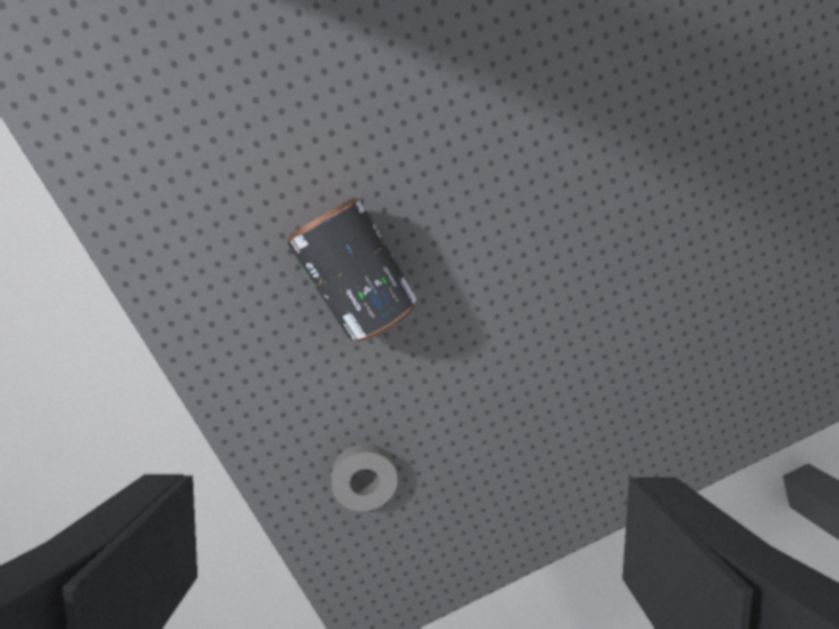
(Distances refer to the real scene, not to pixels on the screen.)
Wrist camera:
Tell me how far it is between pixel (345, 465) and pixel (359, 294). approximately 7.9 inches
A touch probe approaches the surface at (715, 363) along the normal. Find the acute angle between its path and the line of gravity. approximately 0 degrees
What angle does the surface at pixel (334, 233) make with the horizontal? approximately 7 degrees
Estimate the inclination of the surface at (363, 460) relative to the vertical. approximately 89 degrees
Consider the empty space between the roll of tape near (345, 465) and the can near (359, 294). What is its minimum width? approximately 5.1 inches
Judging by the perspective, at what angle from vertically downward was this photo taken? approximately 16 degrees
